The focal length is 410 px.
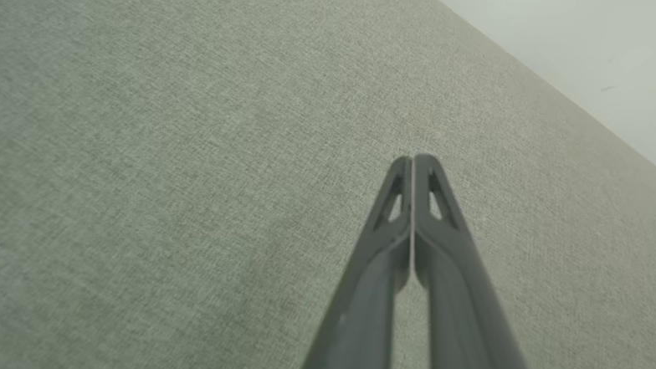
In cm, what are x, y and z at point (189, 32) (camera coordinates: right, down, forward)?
(-7.0, -7.9, 22.1)

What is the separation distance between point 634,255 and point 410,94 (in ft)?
0.672

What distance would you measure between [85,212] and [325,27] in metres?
0.176

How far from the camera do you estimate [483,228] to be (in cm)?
22.0

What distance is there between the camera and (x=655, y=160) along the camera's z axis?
1.926 feet

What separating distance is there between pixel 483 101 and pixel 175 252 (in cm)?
23.6

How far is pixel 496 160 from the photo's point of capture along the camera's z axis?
25.7 cm

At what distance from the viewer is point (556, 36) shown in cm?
53.3

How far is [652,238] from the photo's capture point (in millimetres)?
289

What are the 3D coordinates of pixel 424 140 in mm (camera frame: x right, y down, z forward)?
(59, -27, 239)

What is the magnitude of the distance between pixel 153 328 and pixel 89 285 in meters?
0.025

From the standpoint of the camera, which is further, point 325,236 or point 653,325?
point 653,325

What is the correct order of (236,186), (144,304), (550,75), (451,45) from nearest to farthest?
(144,304), (236,186), (451,45), (550,75)

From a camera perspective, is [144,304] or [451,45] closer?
[144,304]

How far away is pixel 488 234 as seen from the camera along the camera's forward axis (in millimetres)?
219

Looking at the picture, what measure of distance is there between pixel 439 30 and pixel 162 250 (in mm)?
292

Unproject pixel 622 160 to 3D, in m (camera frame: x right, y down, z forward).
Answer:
(0.298, -0.023, 0.362)

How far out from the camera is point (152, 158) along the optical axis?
17.8 cm

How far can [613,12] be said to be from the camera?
1.584 ft

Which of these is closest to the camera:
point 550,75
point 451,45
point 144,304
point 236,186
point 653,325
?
point 144,304

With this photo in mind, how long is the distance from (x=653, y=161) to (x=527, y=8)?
346 mm

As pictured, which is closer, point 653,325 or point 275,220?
point 275,220

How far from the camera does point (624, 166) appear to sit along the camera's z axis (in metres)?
0.354
